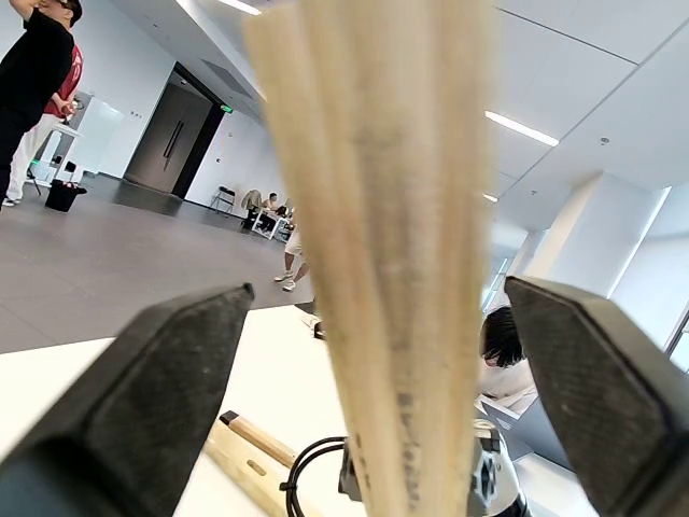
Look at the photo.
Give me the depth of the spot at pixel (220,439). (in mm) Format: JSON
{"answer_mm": 413}
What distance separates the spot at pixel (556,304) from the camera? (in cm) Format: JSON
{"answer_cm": 7.2}
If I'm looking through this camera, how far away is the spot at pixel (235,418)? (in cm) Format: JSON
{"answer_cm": 45.0}
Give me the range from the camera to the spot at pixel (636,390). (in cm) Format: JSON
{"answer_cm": 5.1}
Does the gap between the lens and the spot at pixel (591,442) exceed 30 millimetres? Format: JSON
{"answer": true}
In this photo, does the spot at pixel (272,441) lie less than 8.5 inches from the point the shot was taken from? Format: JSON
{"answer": false}
